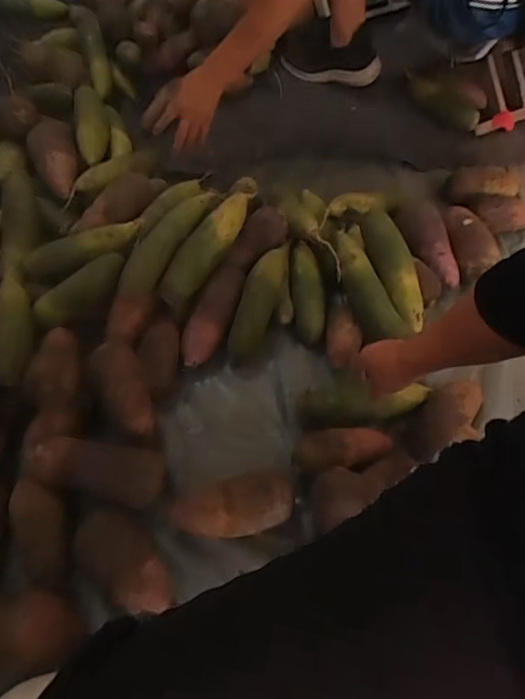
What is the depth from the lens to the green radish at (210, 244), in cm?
75.3
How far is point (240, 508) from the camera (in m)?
0.593
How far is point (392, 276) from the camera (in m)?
0.746
